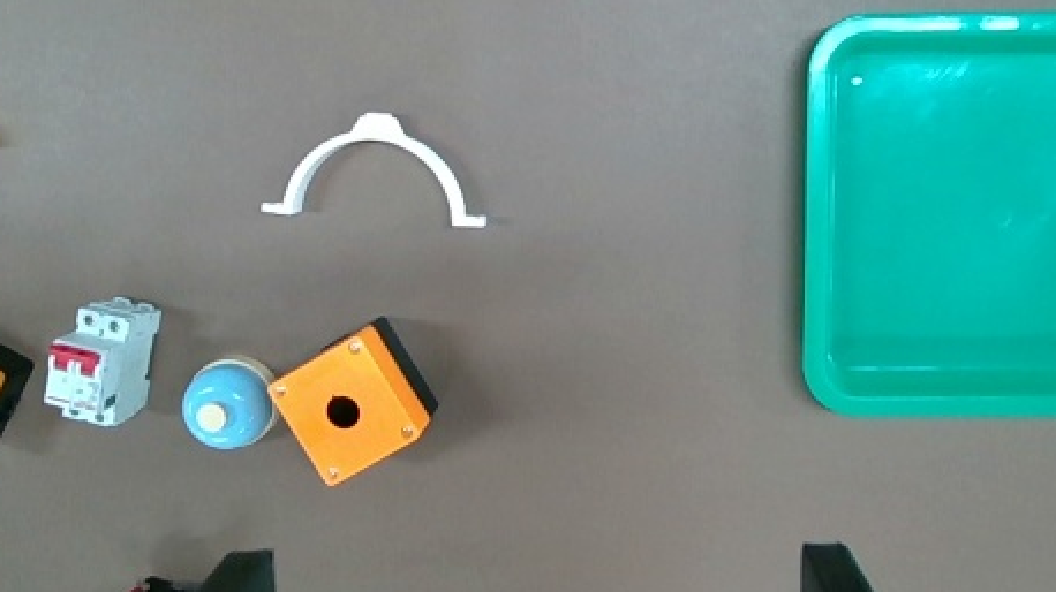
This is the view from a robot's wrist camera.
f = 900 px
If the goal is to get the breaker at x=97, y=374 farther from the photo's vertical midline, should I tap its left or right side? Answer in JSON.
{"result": "right"}

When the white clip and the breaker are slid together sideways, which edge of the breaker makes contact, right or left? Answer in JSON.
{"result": "right"}

